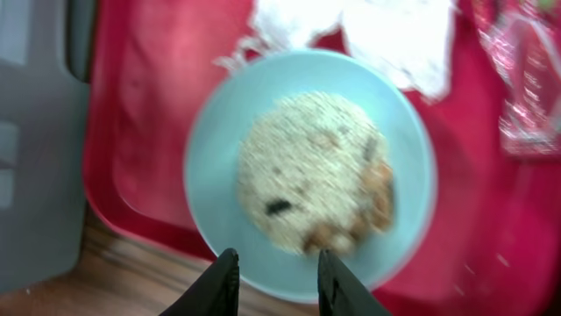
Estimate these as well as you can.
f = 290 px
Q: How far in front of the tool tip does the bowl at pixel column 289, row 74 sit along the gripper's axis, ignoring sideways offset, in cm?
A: Depth-wise, along the approach, the bowl lies in front of the fingers by 9.0 centimeters.
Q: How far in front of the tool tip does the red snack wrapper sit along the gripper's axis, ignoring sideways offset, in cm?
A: In the pointing direction, the distance still to close between the jaws and the red snack wrapper is 8.4 centimeters.
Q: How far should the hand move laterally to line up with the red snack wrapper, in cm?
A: Measured left/right from the fingertips, the red snack wrapper sits 11.9 centimeters right.
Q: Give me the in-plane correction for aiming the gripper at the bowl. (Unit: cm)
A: Aiming the tool tip at the bowl without moving forward requires 0.6 centimeters right and 4.7 centimeters up.
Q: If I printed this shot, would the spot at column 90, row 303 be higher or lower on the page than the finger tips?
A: The spot at column 90, row 303 is lower in the shot.
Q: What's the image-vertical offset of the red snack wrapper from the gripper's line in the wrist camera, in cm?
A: The up/down offset of the red snack wrapper from the tool axis, in the gripper frame, is 7.3 centimeters up.
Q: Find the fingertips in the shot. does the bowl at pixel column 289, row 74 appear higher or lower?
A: The bowl at pixel column 289, row 74 is higher in the shot.
